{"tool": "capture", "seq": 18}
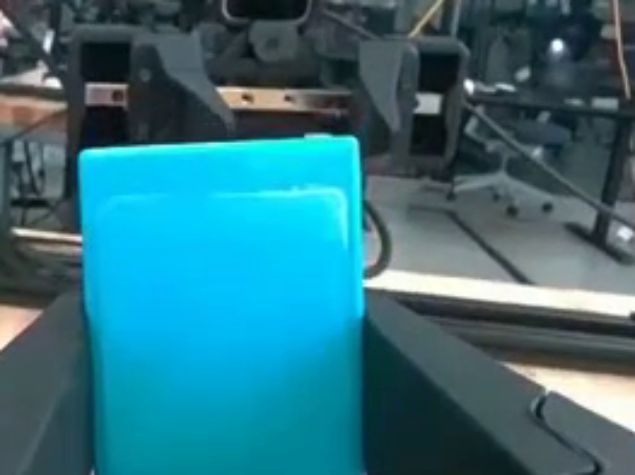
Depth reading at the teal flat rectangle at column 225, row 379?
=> 93 mm, roughly.
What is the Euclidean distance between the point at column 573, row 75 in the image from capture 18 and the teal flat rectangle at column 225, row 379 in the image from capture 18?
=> Looks like 4617 mm.
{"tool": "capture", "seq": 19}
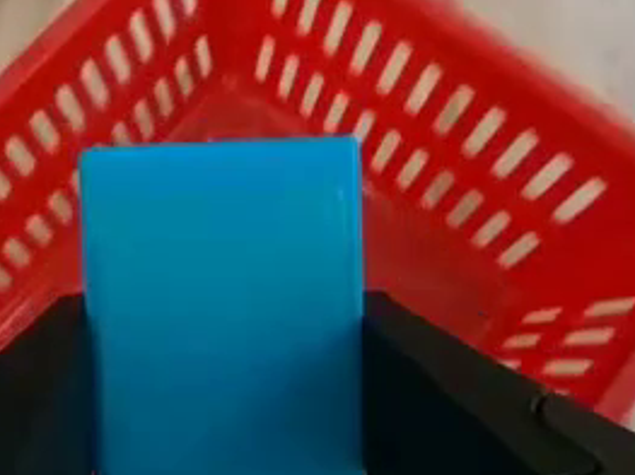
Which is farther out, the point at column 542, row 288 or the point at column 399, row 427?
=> The point at column 542, row 288 lies farther out.
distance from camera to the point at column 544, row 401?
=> 79 mm, roughly.
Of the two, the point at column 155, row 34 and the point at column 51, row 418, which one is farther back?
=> The point at column 155, row 34 is the more distant one.
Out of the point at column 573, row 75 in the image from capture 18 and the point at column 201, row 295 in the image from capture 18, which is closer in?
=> The closer one is the point at column 201, row 295 in the image from capture 18.
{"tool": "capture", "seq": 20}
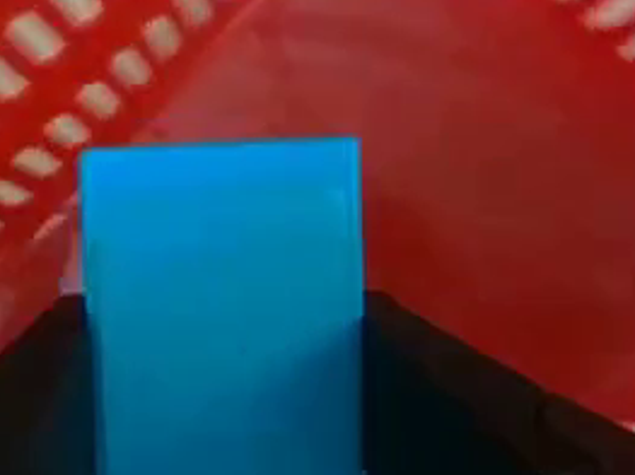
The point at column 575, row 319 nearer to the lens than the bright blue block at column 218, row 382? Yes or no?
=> No.
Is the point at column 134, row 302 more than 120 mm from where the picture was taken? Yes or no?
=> No.
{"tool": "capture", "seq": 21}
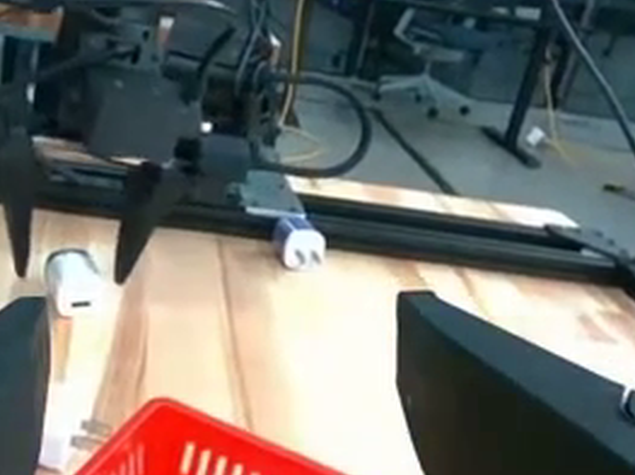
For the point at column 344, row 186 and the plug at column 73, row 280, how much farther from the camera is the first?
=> That's about 319 mm.
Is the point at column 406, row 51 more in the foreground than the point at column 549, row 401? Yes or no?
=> No.
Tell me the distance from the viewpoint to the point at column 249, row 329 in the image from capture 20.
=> About 94 mm.
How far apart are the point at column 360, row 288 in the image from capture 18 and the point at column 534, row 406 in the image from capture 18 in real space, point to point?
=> Close to 27 mm.
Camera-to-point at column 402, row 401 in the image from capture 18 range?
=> About 88 mm.
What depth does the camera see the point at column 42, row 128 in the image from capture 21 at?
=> Somewhere near 410 mm.
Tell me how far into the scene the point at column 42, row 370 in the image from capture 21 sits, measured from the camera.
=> Around 96 mm.
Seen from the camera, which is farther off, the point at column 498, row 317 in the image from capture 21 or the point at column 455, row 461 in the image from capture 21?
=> The point at column 498, row 317 in the image from capture 21 is farther.
